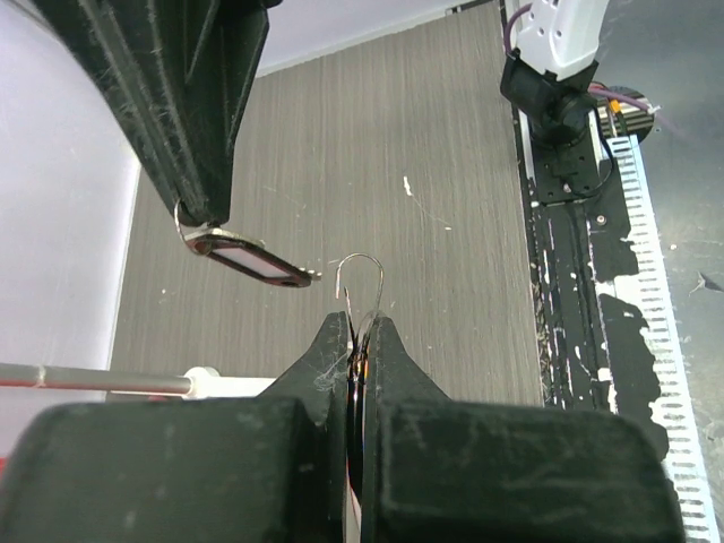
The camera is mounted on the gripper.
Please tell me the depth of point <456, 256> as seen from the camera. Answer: 57.7 centimetres
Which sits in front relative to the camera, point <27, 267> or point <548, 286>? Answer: point <548, 286>
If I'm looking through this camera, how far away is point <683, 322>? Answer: 45.8 centimetres
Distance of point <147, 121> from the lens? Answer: 11.3 centimetres
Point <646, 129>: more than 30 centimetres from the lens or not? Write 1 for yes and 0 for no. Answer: 1
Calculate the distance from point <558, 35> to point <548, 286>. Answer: 26.6 centimetres
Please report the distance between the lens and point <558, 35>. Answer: 39.6 centimetres
